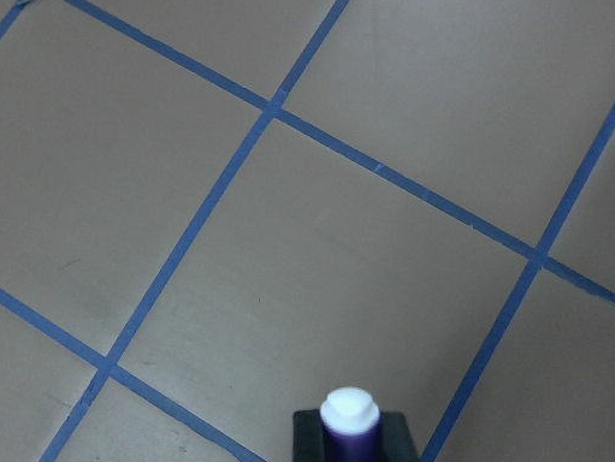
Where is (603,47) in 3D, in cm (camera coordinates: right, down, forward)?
(24.4, -15.1, 46.4)

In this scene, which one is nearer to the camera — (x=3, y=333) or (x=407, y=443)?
(x=407, y=443)

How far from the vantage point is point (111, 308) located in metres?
0.432

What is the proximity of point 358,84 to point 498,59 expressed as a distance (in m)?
0.118

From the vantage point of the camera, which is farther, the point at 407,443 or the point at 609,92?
the point at 609,92

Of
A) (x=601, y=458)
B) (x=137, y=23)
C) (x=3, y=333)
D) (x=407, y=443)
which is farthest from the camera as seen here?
(x=137, y=23)

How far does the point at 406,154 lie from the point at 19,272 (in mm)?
321

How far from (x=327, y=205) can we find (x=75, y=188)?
205 millimetres

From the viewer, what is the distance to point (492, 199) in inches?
17.35

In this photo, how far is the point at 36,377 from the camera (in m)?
0.423

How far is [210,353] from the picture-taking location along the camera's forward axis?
42.3cm

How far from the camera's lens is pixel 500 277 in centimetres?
42.7

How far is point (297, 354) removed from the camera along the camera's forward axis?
16.56 inches

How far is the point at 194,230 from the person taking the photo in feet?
1.453

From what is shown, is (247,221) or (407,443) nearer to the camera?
(407,443)

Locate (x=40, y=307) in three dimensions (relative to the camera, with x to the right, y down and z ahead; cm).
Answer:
(-20.9, 6.0, 43.4)

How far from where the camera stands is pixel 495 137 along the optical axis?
45.1 centimetres

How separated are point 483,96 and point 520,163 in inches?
2.46

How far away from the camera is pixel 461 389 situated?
0.411m

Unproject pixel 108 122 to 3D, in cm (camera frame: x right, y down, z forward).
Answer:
(-16.4, -9.0, 46.4)

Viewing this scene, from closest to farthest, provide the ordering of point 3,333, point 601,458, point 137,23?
1. point 601,458
2. point 3,333
3. point 137,23

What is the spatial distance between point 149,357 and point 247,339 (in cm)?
7.6

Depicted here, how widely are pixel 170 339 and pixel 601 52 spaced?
41.8 cm
